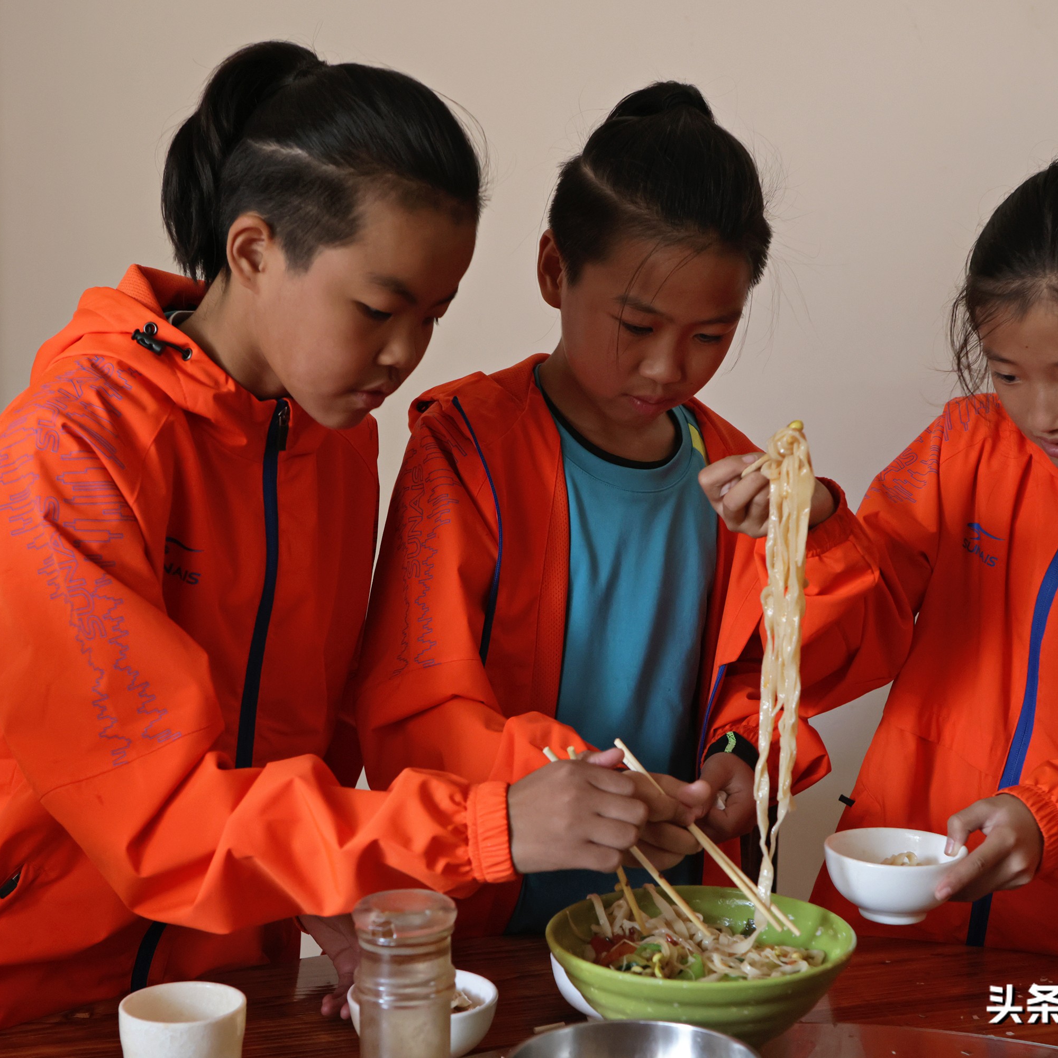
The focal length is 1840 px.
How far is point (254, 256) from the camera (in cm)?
151.4
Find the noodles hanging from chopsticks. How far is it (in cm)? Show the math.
Position in the image: (781, 631)
Edges: (767, 898), (795, 422)
Span in the image = sqrt((795 - 767)^2 + (898 - 422)^2) = 477 px
Physical span: about 38.7 cm
Distance = focal length * physical span / span in the image = 1840 * 38.7 / 477 = 149.3 cm
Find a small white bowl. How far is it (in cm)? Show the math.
Position in the image: (884, 877)
Edges: (824, 857), (938, 882)
Span in the image = sqrt((938 - 824)^2 + (882 - 857)^2) = 117 px
Physical span: about 9.1 cm
Distance = focal length * physical span / span in the image = 1840 * 9.1 / 117 = 143.1 cm
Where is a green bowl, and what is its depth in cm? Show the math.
Position in the image: (710, 996)
Edges: (561, 965), (843, 968)
Span in the image = sqrt((843 - 561)^2 + (968 - 965)^2) = 282 px
Physical span: about 19.2 cm
Distance = focal length * physical span / span in the image = 1840 * 19.2 / 282 = 125.3 cm
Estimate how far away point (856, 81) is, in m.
2.182
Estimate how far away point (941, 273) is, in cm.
217.9
